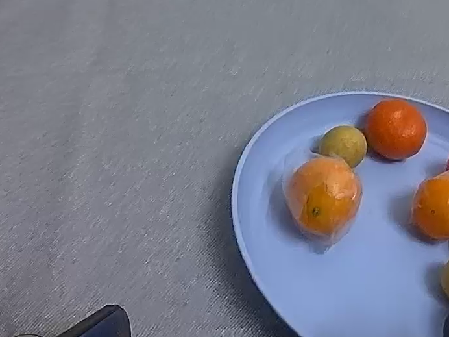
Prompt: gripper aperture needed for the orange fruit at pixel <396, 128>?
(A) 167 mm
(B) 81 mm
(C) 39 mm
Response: C

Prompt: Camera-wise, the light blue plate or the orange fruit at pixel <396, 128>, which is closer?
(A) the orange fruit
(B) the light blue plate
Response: B

